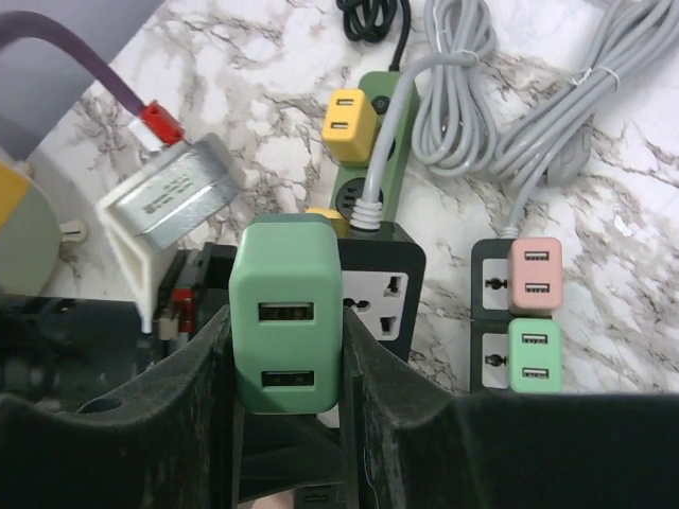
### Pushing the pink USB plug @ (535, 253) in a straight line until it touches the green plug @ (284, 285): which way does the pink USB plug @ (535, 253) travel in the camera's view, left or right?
Left

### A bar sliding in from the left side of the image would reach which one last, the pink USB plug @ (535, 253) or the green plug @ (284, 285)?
The pink USB plug

